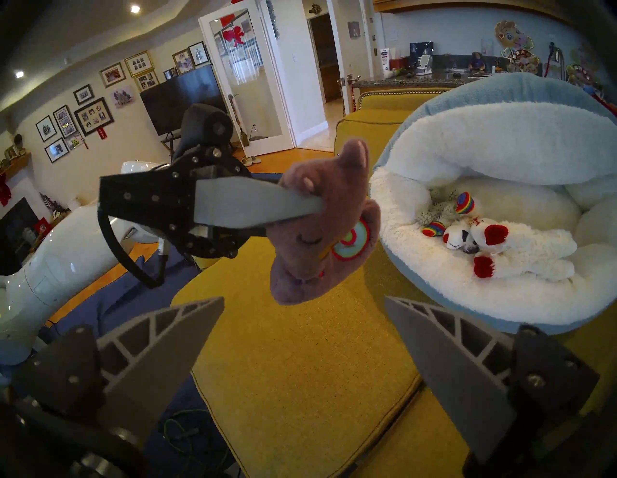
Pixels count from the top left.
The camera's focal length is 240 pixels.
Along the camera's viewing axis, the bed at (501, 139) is 28 cm out.
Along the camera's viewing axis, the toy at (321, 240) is 10 cm out.
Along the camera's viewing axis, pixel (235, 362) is 42 cm out.
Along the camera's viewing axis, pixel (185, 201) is 14 cm out.
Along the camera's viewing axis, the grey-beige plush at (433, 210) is 40 cm out.
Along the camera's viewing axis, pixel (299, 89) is 324 cm out.
